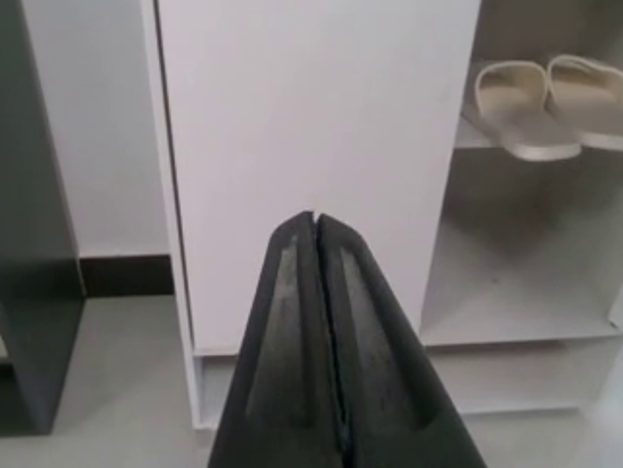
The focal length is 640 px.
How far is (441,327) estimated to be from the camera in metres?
0.731

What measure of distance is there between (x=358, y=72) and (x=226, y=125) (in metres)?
0.114

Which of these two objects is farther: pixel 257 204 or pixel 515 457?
pixel 515 457

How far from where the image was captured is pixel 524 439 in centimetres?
77.4

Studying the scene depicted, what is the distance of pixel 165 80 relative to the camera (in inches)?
19.83

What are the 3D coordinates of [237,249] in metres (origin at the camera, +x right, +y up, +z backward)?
(-0.071, -0.015, -0.604)

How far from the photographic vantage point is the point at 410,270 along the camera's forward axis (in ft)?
2.114

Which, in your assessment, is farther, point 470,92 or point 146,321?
point 146,321

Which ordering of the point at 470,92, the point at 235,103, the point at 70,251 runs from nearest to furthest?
the point at 235,103, the point at 470,92, the point at 70,251

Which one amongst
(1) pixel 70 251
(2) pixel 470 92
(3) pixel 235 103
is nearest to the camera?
(3) pixel 235 103

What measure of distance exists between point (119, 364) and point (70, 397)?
75mm

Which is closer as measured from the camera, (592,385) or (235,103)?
(235,103)

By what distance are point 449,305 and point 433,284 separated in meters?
0.035

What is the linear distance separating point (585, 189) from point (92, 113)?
0.601 m

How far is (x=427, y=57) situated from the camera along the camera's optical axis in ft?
1.702

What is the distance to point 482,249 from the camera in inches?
32.44

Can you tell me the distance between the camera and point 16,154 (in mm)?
671

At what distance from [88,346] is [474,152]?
57.4 centimetres

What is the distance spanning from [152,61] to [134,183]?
0.381m

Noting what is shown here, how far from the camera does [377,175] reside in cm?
57.6

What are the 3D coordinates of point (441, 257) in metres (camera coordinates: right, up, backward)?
(0.158, -0.030, -0.810)

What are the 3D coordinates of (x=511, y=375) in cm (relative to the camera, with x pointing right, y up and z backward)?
(24.2, -17.4, -80.2)

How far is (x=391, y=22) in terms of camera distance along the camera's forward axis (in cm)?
49.9
